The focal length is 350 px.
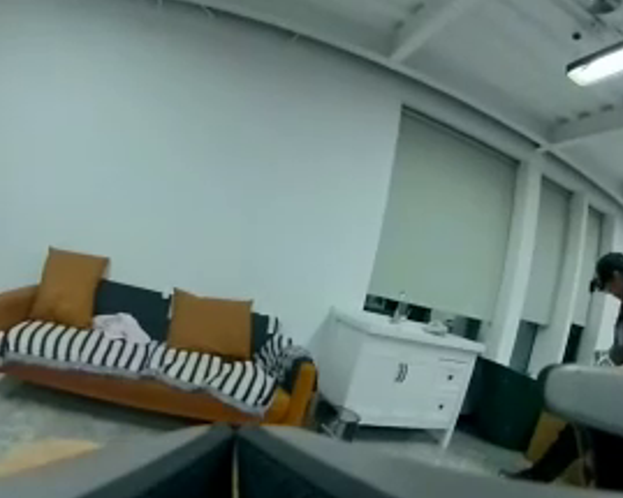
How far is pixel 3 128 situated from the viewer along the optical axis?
66.20 inches

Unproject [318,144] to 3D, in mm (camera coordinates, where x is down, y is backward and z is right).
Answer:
(-754, -2502, 63)

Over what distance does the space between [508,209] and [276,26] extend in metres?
2.75

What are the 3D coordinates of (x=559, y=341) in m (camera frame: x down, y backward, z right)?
(1.032, -3.720, 2.894)

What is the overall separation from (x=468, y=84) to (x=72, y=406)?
3682 mm

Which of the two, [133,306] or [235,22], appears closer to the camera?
[133,306]

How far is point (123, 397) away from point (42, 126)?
71.22 inches

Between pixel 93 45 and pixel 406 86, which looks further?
pixel 406 86

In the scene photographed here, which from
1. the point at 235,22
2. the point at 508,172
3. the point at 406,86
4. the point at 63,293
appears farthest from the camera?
the point at 508,172

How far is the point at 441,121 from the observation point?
2.98 m

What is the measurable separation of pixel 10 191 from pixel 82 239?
60.4 cm

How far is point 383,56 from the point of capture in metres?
2.48

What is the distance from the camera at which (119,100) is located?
6.515ft

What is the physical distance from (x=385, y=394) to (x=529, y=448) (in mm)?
1456

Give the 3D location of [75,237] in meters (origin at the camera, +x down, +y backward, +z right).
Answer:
(-0.080, -1.889, -1.484)

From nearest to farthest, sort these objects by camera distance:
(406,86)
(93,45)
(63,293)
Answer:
(63,293), (93,45), (406,86)

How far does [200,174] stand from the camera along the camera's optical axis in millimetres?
2190

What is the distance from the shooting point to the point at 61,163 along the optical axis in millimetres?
1848

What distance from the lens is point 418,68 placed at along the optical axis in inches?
103.50

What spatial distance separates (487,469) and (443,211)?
204.2 cm

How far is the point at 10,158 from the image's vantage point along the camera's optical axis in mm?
1710

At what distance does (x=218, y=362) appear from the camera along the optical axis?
1831 mm

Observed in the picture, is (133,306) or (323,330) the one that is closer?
(133,306)
